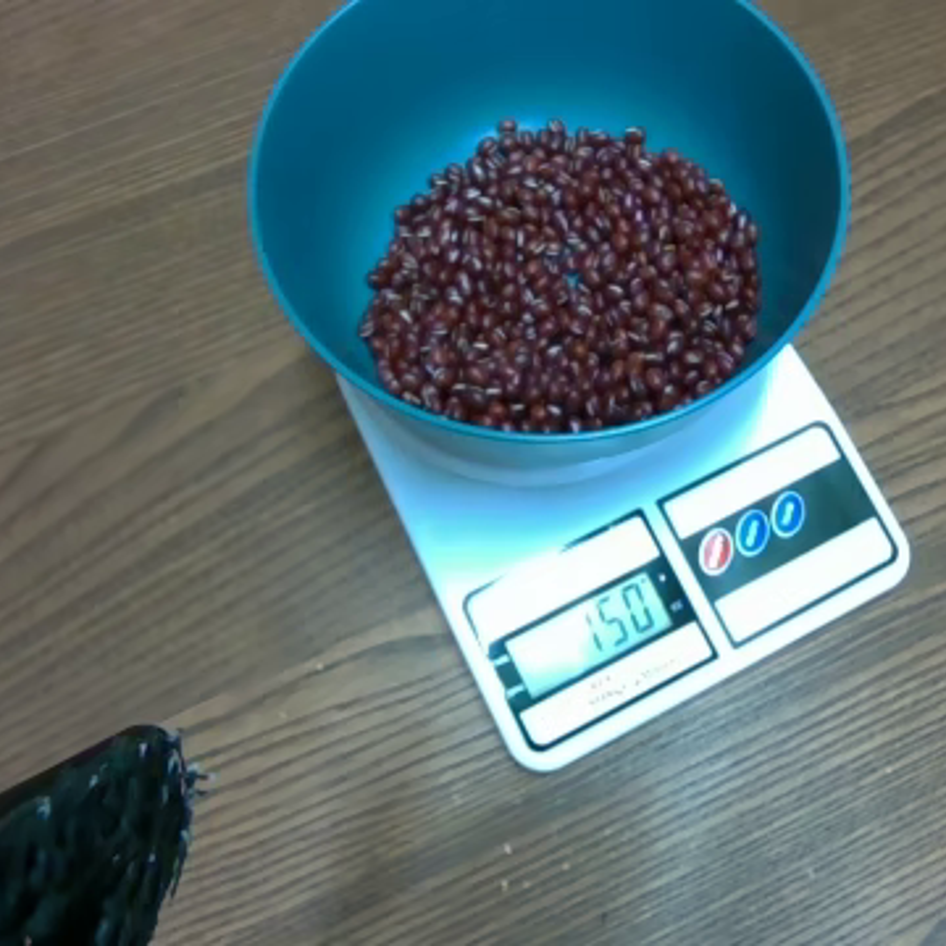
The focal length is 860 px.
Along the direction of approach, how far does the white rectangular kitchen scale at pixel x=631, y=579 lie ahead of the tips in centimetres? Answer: 17.3
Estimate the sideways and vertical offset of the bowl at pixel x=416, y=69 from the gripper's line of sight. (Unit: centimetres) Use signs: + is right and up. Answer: [-6.2, +6.9]
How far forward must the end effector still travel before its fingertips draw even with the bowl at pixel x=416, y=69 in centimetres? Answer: 24.3
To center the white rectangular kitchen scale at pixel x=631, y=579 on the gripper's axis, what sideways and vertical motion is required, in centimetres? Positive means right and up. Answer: [+1.1, -8.6]
